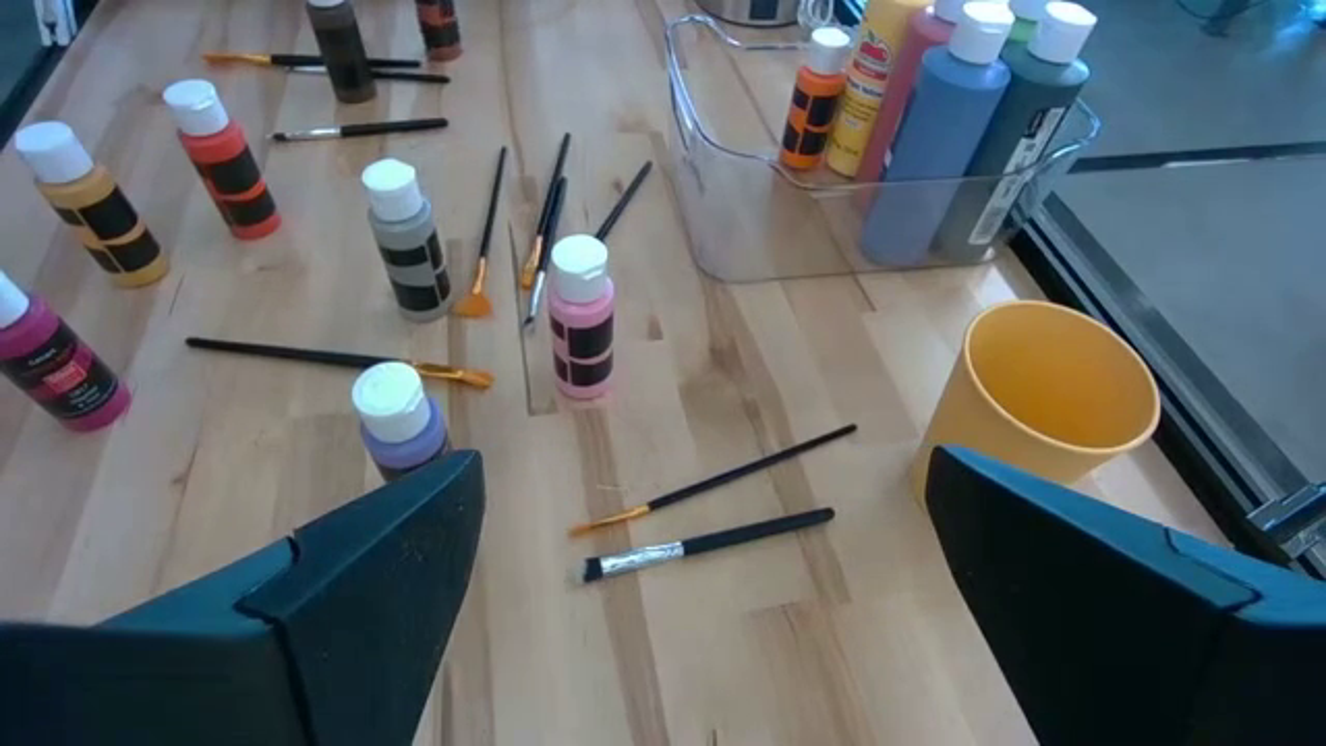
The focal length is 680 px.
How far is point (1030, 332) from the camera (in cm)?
31.4
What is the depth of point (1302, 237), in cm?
190.6
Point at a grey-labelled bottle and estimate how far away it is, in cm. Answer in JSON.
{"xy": [407, 237], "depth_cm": 36.6}
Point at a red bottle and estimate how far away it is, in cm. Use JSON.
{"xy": [218, 158], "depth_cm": 40.5}
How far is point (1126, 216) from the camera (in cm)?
192.0
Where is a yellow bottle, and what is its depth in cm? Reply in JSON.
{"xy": [88, 202], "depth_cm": 37.3}
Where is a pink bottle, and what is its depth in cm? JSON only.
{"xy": [581, 313], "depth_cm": 33.2}
